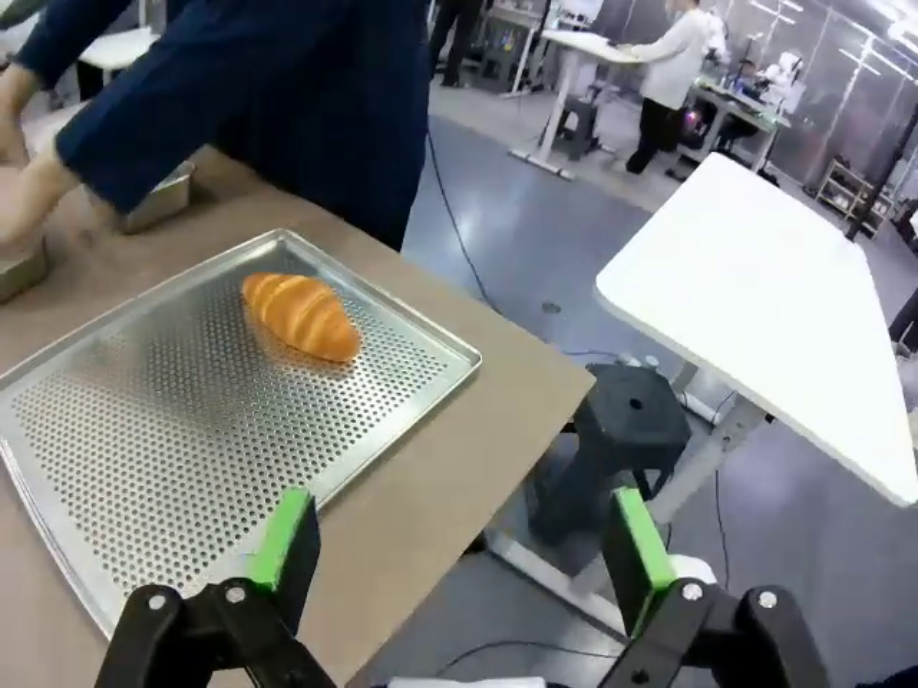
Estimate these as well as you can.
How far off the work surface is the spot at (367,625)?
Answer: 0 mm
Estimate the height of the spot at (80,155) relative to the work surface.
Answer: 168 mm
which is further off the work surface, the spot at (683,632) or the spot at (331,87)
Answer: The spot at (683,632)
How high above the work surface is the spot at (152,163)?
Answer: 147 mm
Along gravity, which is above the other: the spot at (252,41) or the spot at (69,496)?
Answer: The spot at (252,41)
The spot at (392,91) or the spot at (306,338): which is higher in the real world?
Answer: The spot at (392,91)
